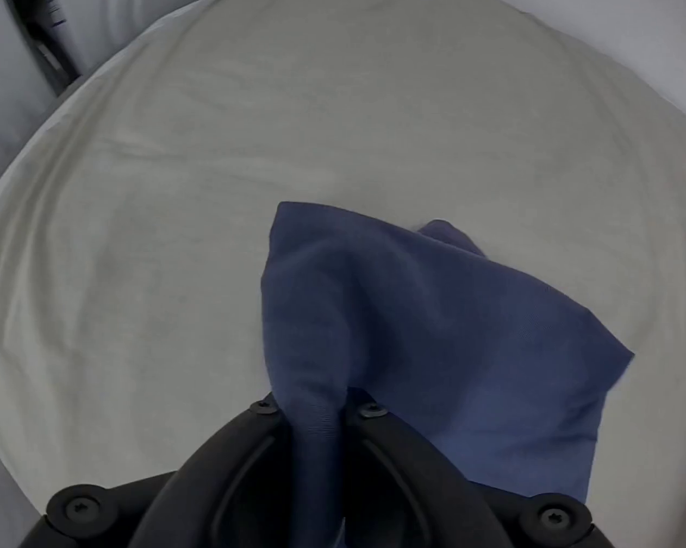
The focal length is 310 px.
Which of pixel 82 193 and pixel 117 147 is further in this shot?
pixel 117 147

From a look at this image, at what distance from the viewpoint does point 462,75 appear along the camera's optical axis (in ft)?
1.014

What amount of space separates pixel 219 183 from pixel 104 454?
0.218 m

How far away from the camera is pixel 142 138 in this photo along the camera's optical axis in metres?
0.246

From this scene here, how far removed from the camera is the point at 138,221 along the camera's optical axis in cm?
20.8

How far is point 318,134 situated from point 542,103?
300mm

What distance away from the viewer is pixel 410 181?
0.770ft

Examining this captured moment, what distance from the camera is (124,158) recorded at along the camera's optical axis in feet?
0.773

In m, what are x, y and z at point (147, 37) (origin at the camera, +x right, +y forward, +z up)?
(-0.331, 0.350, 0.401)

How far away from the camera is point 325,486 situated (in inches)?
3.21

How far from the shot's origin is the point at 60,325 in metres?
0.170

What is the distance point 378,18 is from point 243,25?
0.211 metres

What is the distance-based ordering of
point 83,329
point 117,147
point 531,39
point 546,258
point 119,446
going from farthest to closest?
point 531,39 → point 117,147 → point 546,258 → point 83,329 → point 119,446

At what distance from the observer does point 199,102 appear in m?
0.268

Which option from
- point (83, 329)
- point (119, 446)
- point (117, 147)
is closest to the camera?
point (119, 446)

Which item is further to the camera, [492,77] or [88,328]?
[492,77]

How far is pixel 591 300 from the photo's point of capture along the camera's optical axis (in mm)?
202

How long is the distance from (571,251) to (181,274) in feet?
1.010

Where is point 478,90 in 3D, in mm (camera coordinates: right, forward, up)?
(162, 298, 211)

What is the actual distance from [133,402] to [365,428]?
0.532 ft

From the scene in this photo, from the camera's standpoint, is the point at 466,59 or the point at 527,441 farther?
the point at 466,59

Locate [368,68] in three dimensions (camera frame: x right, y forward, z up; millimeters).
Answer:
(32, 300, 232)

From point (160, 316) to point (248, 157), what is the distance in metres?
0.144
